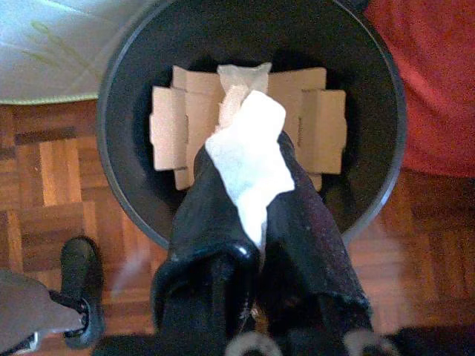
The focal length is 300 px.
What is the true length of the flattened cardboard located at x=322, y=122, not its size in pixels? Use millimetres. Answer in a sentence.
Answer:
The physical length of the flattened cardboard located at x=322, y=122 comes to roughly 97 mm.
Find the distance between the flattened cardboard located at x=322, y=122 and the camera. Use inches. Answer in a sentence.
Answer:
From the viewpoint of this photo, the flattened cardboard located at x=322, y=122 is 13.8 in away.
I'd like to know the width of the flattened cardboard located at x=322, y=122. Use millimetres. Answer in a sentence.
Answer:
The real width of the flattened cardboard located at x=322, y=122 is roughly 58 mm.
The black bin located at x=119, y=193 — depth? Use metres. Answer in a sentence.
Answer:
The depth of the black bin located at x=119, y=193 is 0.278 m.
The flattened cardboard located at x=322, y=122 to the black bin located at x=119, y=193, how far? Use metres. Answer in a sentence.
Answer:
The actual distance between the flattened cardboard located at x=322, y=122 and the black bin located at x=119, y=193 is close to 0.236 m.
